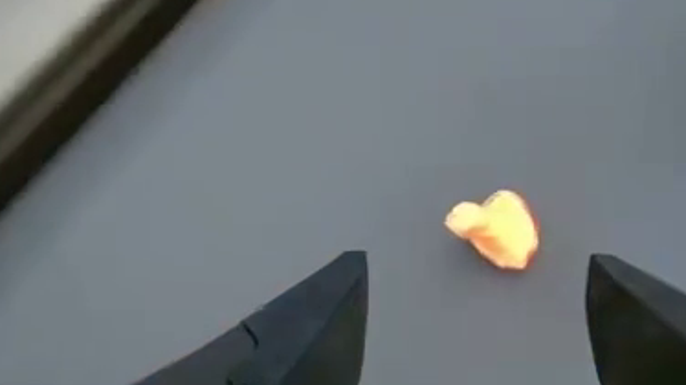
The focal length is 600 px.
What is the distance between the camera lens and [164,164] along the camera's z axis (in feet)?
0.829

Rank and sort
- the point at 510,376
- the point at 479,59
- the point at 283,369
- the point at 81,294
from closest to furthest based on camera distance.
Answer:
the point at 283,369, the point at 510,376, the point at 81,294, the point at 479,59

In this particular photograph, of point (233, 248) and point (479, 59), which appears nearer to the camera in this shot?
point (233, 248)

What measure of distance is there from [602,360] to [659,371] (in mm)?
19

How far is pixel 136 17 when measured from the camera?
267 millimetres

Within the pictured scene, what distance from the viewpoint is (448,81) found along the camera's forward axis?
0.860ft

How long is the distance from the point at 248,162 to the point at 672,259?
6.89 inches

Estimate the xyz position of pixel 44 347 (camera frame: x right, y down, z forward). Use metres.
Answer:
(-0.104, 0.055, 0.224)

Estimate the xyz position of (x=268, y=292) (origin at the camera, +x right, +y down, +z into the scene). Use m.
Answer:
(-0.027, 0.037, 0.227)

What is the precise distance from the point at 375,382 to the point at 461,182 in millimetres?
86

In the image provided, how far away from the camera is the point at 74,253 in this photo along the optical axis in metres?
0.238

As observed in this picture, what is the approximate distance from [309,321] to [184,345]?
15.7cm

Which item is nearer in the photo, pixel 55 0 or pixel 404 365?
pixel 404 365

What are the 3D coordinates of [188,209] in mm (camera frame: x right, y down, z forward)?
(-60, 7, 243)

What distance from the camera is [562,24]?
0.272 m

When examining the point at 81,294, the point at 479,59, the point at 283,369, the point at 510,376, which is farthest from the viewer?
the point at 479,59

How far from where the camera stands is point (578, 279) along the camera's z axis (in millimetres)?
220

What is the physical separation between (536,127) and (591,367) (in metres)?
0.101

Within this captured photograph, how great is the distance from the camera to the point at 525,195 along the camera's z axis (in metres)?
0.237

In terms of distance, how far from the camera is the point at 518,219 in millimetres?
215

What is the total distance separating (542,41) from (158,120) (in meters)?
0.176

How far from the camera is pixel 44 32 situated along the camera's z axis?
27.6 centimetres

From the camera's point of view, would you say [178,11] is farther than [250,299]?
Yes
